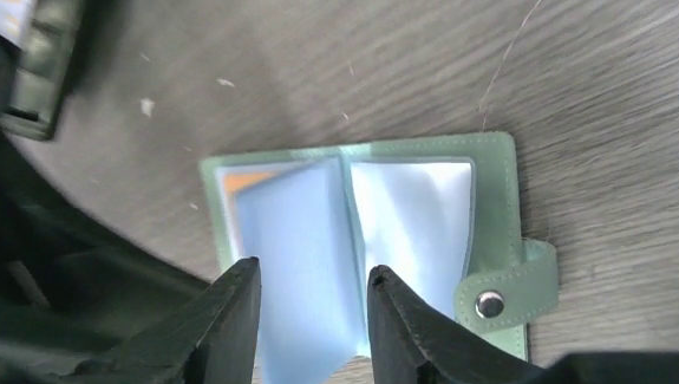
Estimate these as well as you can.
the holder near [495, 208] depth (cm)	19.8
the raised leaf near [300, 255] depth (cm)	20.9
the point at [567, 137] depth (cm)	17.9
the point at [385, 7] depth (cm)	20.2
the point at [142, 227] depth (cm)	32.1
